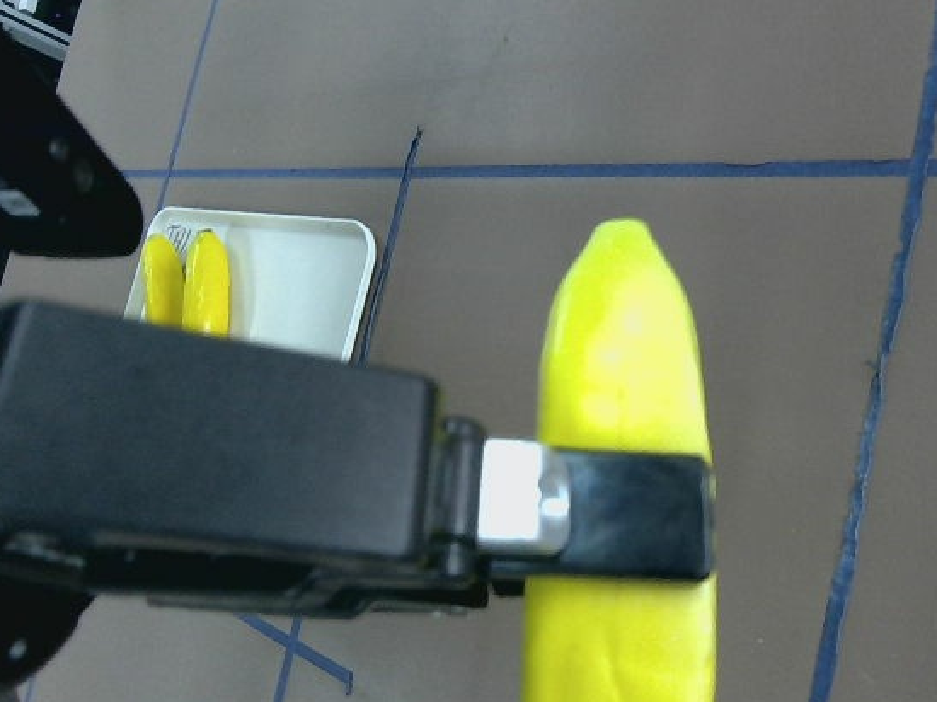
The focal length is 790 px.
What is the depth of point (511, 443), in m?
0.13
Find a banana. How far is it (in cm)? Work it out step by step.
Pixel: (205, 310)
Opposite edges: (184, 282), (229, 282)
Size in pixels = 229 - 184 = 45 px
Physical size ~ 4.2 cm
Depth = focal length * physical size / size in pixels = 790 * 4.2 / 45 = 73.7 cm
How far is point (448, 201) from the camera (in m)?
0.63
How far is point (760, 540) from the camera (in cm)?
43.2
